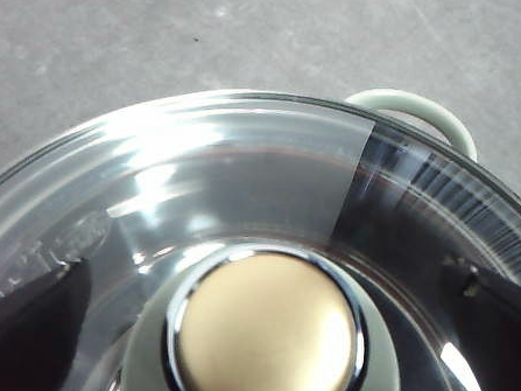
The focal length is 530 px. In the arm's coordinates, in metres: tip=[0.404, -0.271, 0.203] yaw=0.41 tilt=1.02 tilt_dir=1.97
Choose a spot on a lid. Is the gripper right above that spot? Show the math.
Lid: at (155, 191)
Spot straight below the gripper: (266, 271)
Offset right in the picture ≈ -0.045 m
Offset up in the picture ≈ 0.065 m
Picture right, in the arm's axes = (cos(yaw), sin(yaw)) = (cos(0.41), sin(0.41)) = (0.917, 0.399)
Picture up, in the arm's axes = (-sin(yaw), cos(yaw)) = (-0.399, 0.917)
Move = offset right × picture right + offset up × picture up = -0.045 × (0.917, 0.399) + 0.065 × (-0.399, 0.917) = (-0.067, 0.042) m
New position = tip + move = (0.404, -0.271) + (-0.067, 0.042) = (0.337, -0.229) m
Distance to move = √((-0.067)² + 0.042²) = 0.079 m
Lined up (within 0.02 m)? 0.079 ≥ 0.02, so no
